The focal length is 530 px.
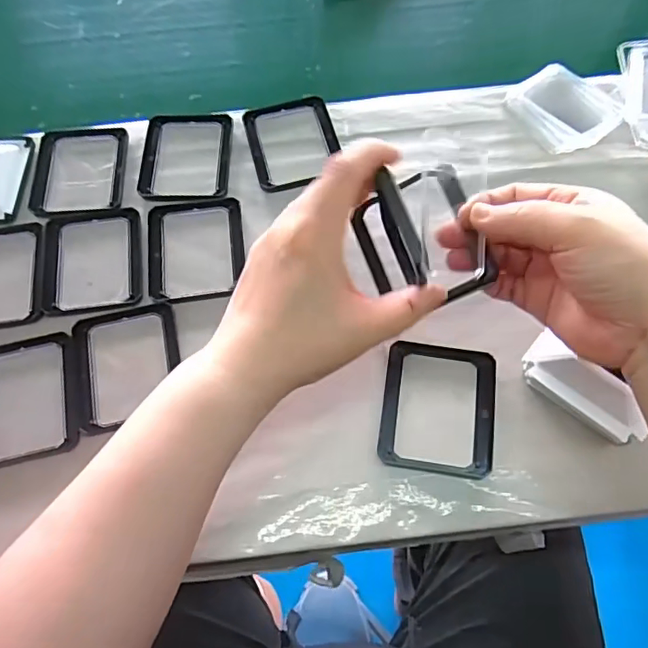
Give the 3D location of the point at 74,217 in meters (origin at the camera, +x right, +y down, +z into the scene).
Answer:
(-0.190, -0.081, 0.406)

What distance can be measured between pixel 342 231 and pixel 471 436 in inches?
6.32

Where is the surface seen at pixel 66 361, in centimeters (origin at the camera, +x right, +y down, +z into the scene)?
(-17.2, 2.5, 35.6)

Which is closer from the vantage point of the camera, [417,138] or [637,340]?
[637,340]

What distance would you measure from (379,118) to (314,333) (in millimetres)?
262

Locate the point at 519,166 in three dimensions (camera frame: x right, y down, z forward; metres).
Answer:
(0.153, -0.123, 0.417)

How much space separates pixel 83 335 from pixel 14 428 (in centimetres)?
7.1

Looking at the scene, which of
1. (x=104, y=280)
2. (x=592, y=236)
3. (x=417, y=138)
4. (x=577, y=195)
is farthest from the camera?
(x=417, y=138)

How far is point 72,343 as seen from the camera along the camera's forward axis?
36.0 centimetres

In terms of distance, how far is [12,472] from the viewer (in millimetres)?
331

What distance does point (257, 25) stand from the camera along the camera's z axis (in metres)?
0.494

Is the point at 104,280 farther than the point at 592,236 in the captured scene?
Yes

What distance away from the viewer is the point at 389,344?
350mm

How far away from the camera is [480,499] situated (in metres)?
0.323

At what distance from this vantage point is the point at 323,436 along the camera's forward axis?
0.339 metres

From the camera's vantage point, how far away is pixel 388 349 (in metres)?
0.350

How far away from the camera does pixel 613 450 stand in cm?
33.0

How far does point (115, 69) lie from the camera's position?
0.487 m

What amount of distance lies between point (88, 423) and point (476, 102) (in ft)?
1.279

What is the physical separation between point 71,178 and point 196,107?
121mm

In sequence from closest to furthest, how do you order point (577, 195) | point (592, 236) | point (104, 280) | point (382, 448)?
point (592, 236) → point (577, 195) → point (382, 448) → point (104, 280)

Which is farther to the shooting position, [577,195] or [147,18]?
[147,18]

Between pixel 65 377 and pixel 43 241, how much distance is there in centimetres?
11.2
